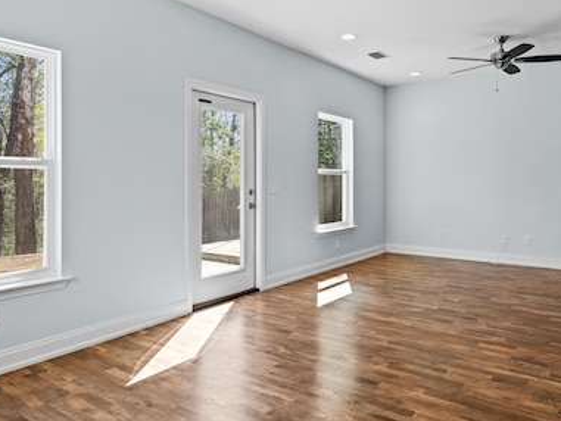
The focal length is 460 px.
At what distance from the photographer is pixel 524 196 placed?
6308 millimetres

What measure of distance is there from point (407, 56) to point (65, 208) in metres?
4.40

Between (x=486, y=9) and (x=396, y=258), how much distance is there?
3.93 meters

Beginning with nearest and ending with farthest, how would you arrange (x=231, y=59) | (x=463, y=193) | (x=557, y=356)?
(x=557, y=356), (x=231, y=59), (x=463, y=193)

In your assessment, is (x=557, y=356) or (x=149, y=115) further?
(x=149, y=115)

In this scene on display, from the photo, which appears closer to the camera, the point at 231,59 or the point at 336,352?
the point at 336,352

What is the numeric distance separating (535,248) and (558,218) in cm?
52

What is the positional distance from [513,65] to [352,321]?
3.44 metres

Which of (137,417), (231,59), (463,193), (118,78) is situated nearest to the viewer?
(137,417)

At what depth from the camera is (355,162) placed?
22.6ft

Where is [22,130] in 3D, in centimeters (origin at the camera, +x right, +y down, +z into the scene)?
(-174, -55, 321)

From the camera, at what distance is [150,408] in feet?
8.21

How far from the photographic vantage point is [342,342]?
11.2 ft

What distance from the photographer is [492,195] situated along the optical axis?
6597 mm

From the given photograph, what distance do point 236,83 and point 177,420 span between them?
10.9 feet

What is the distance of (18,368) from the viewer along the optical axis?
3.09 meters

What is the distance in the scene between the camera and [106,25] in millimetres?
3541

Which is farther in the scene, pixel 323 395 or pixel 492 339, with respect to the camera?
pixel 492 339

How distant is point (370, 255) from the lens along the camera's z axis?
7.19 meters

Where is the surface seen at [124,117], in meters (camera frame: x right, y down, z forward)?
(-1.22, -0.74, 3.67)

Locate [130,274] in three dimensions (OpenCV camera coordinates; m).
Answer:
(-1.20, 0.51, 3.76)

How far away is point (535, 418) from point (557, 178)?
4.79 metres

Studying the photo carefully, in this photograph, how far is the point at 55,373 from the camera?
119 inches
